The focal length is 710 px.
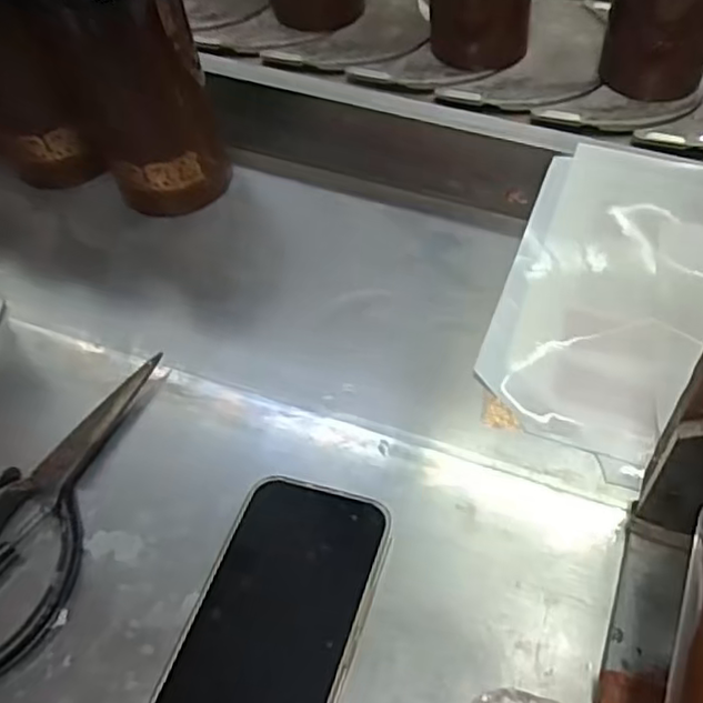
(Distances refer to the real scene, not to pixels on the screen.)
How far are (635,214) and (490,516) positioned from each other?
234 mm

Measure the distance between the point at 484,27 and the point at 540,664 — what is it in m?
0.455

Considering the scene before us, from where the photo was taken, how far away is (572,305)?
1.431 feet

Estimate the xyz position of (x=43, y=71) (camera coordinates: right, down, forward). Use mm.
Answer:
(-197, -183, 488)

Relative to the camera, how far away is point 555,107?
20.37 inches

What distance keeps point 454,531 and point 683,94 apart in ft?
1.218

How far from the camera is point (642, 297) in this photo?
439 millimetres

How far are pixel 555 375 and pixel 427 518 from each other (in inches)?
4.64

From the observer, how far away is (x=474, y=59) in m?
0.560

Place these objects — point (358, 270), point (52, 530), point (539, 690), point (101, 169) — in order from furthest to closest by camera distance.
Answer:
point (101, 169) → point (358, 270) → point (52, 530) → point (539, 690)

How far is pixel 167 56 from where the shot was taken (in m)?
0.462

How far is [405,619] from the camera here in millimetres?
341

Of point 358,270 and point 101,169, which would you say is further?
point 101,169

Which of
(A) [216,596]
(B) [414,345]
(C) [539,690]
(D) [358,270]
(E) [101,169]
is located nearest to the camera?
(C) [539,690]

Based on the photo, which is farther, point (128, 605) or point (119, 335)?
point (119, 335)

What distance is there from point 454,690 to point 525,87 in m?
0.428

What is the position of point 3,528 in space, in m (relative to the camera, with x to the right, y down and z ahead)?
(-0.176, 0.090, 0.396)

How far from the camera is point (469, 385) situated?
41.9 cm

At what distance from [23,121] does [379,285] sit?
278mm

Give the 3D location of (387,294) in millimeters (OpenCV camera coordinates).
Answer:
(26, -38, 477)

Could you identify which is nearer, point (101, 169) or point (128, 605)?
point (128, 605)

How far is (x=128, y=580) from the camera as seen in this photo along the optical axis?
0.368 metres

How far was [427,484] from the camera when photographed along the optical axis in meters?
0.377
